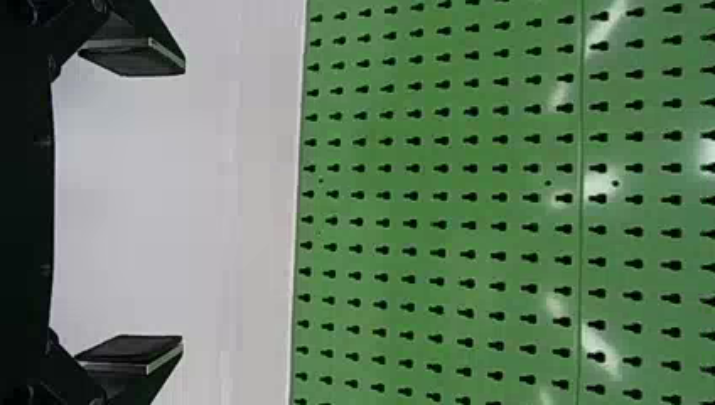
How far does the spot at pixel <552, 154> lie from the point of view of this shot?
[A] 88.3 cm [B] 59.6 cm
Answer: [B] 59.6 cm
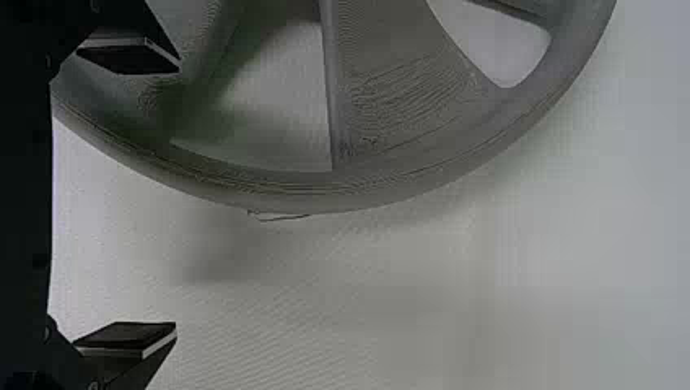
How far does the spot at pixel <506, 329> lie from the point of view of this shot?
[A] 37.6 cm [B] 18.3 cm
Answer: [B] 18.3 cm
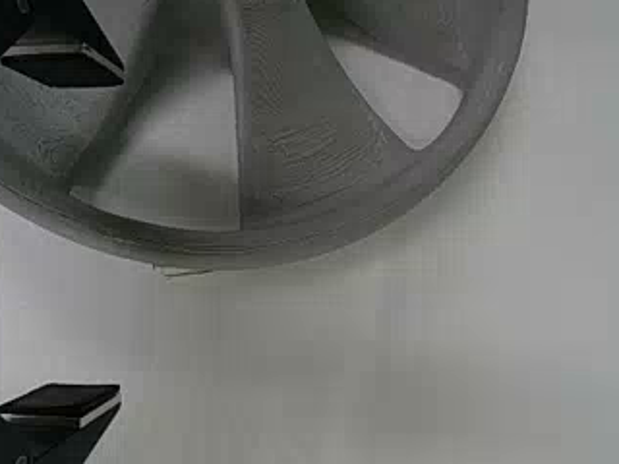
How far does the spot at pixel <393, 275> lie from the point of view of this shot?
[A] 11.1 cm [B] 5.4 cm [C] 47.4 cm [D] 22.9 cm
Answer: [D] 22.9 cm
